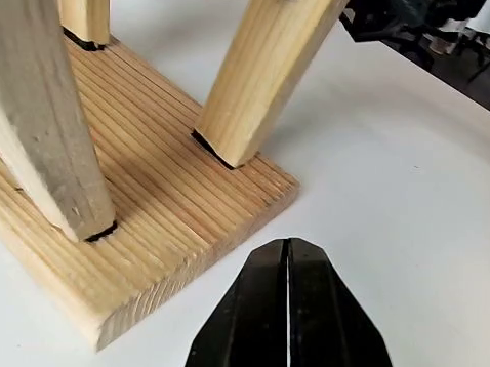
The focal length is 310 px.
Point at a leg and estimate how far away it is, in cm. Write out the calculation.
Location: (281, 33)
Endpoints: (240, 27), (307, 67)
Size in the image = sqrt((307 - 240)**2 + (67 - 27)**2) = 78 px
Real size ~ 4.1 cm
Depth = focal length * real size / size in the image = 310 * 4.1 / 78 = 16.3 cm
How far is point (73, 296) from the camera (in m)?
0.13
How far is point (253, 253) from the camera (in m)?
0.09
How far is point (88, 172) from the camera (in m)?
0.12
